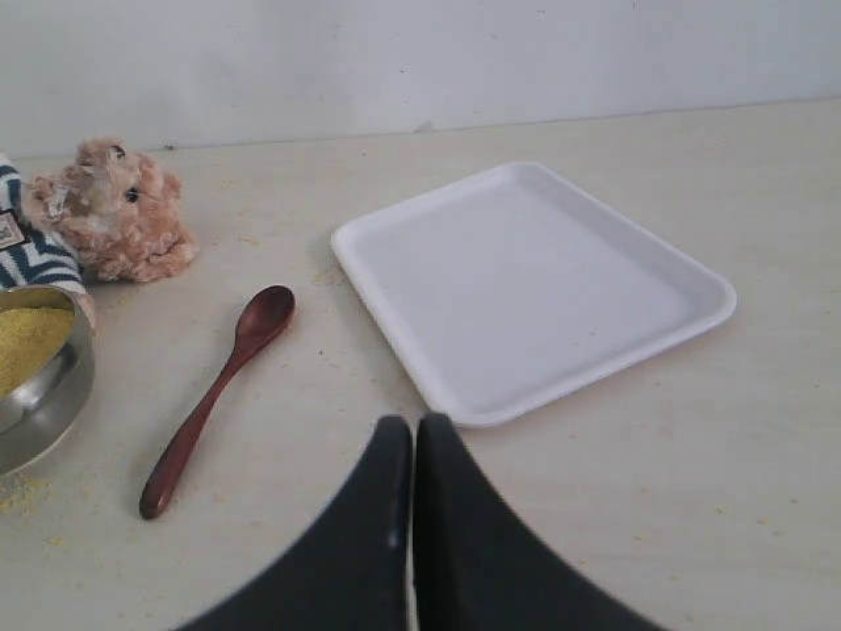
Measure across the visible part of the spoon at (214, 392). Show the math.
Actual size ≈ 17.6 cm
Endpoints: (139, 507), (285, 287)
Size in pixels = √((285 − 139)² + (507 − 287)²) = 264 px
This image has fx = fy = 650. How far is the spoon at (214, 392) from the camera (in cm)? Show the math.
Depth = focal length × actual size ÷ size in pixels = 650 × 17.6 ÷ 264 = 43.3 cm
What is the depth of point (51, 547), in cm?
34.1
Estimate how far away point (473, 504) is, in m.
0.085
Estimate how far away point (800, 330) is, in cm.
36.8
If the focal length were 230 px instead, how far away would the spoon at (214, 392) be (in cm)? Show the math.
Depth = focal length × actual size ÷ size in pixels = 230 × 17.6 ÷ 264 = 15.3 cm
